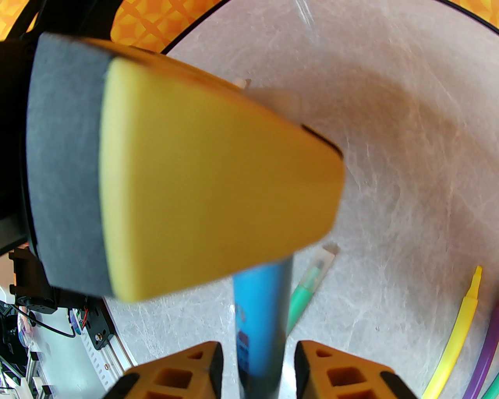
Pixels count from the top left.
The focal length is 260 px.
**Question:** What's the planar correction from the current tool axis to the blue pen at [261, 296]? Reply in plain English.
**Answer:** The offset is 0.1cm right and 2.8cm up.

